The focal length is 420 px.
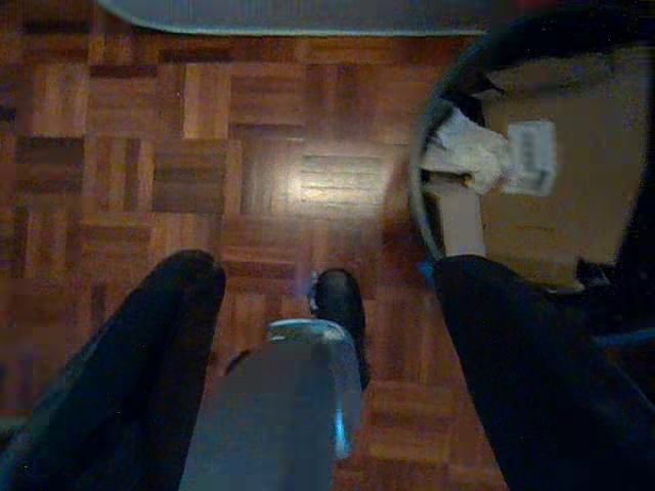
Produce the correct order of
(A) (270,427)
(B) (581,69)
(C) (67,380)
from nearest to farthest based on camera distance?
(C) (67,380) → (A) (270,427) → (B) (581,69)

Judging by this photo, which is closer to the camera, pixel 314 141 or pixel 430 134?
pixel 430 134

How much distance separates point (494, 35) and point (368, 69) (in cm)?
27.4

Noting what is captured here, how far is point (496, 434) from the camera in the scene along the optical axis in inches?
3.09

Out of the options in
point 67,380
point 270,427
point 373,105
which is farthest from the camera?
point 373,105

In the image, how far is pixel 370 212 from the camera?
0.642 metres

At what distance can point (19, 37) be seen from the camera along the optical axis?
0.675 m

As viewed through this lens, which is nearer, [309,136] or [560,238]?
[560,238]

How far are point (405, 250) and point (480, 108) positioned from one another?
0.248 m

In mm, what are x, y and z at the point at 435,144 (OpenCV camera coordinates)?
(119, -111, 449)

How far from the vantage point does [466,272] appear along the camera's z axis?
3.56 inches

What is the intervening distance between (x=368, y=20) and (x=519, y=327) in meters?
0.652

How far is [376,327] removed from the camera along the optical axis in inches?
25.72

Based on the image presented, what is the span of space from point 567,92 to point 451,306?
41.3cm

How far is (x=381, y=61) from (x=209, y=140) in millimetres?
296

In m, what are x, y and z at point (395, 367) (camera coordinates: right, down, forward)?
(0.109, 0.193, 0.654)

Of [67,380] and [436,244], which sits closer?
[67,380]

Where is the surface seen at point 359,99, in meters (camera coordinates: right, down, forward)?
(0.050, -0.225, 0.631)

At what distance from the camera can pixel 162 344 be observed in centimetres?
6.7

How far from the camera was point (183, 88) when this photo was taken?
656 mm

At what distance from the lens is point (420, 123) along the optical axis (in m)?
0.404

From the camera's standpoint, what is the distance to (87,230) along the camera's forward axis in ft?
2.244

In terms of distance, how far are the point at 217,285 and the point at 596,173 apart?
428mm
